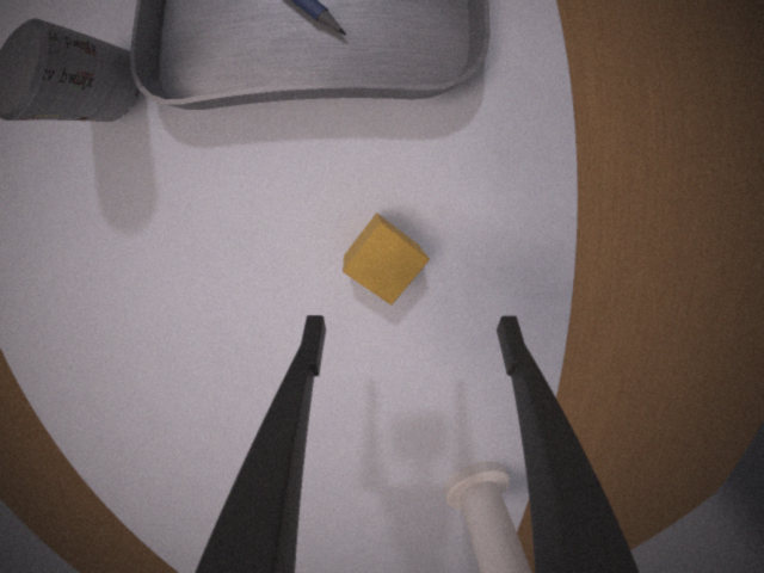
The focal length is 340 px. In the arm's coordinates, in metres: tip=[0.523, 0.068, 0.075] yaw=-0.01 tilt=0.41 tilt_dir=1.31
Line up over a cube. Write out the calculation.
Cube: pixel (383, 259)
Where the gripper would land: (387, 255)
Offset right in the picture ≈ -0.003 m
Offset up in the picture ≈ -0.003 m
Picture right, in the arm's axes = (cos(yaw), sin(yaw)) = (cos(-0.01), sin(-0.01)) = (1.000, -0.010)
Picture up, in the arm's axes = (-sin(yaw), cos(yaw)) = (0.010, 1.000)
Move = offset right × picture right + offset up × picture up = -0.003 × (1.000, -0.010) + (-0.003) × (0.010, 1.000) = (-0.003, -0.003) m
New position = tip + move = (0.523, 0.068) + (-0.003, -0.003) = (0.520, 0.065) m
Distance to move = √((-0.003)² + (-0.003)²) = 0.004 m
Lined up before the move (within 0.02 m)? 0.004 < 0.02, so yes
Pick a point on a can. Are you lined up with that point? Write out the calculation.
Can: pixel (75, 84)
Where the gripper would land: (387, 255)
Offset right in the picture ≈ -0.203 m
Offset up in the picture ≈ 0.139 m
Picture right, in the arm's axes = (cos(yaw), sin(yaw)) = (cos(-0.01), sin(-0.01)) = (1.000, -0.010)
Picture up, in the arm's axes = (-sin(yaw), cos(yaw)) = (0.010, 1.000)
Move = offset right × picture right + offset up × picture up = -0.203 × (1.000, -0.010) + 0.139 × (0.010, 1.000) = (-0.202, 0.141) m
New position = tip + move = (0.523, 0.068) + (-0.202, 0.141) = (0.321, 0.209) m
Distance to move = √((-0.202)² + 0.141²) = 0.246 m
Lined up (within 0.02 m)? 0.246 ≥ 0.02, so no
